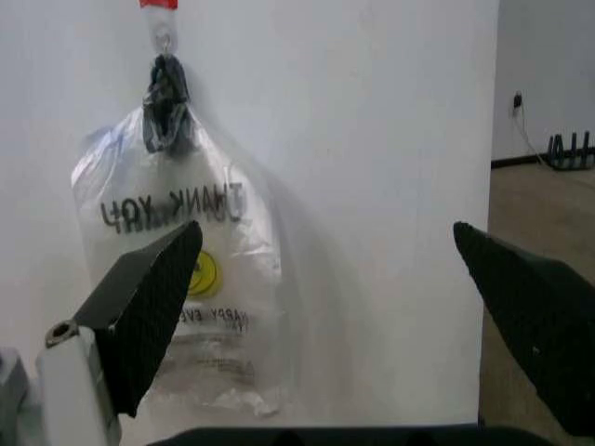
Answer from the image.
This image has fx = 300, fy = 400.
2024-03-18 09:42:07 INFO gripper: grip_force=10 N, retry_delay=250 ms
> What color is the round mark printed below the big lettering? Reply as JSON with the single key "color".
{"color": "yellow"}
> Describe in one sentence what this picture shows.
A see-through plastic bag with printed lettering hangs against a white surface between two black gripper fingers, with a brownish floor and a pale wall visible at the right.
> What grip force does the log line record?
10 N
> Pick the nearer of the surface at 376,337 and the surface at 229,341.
surface at 229,341
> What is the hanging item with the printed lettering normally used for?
Carrying shopping or takeaway food
